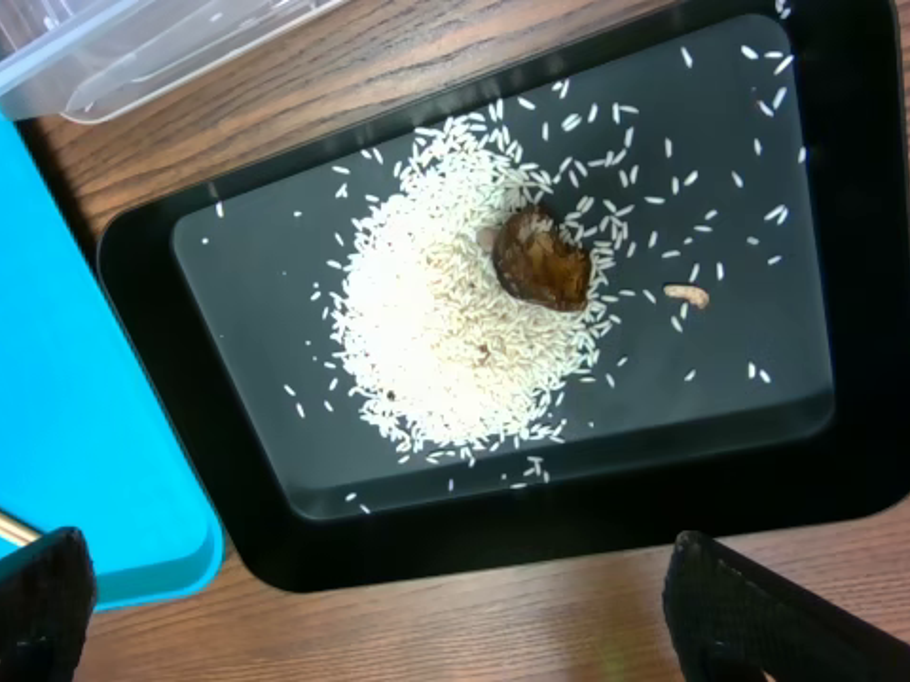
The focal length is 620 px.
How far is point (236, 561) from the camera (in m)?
0.344
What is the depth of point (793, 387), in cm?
24.5
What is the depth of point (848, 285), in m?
0.219
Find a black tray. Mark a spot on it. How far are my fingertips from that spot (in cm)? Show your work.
Where the fingertips would meet: at (374, 564), depth ≈ 9.5 cm
Black tray: at (808, 457), depth ≈ 24.7 cm
Forward = object depth - fingertip depth = 24.7 - 9.5 = 15.2 cm
Right of the fingertips ≈ 17.6 cm
Down from the fingertips ≈ 1.3 cm
Straight-line distance = sqrt(forward^2 + right^2 + down^2) = sqrt(15.2^2 + 17.6^2 + 1.3^2) = 23.3 cm
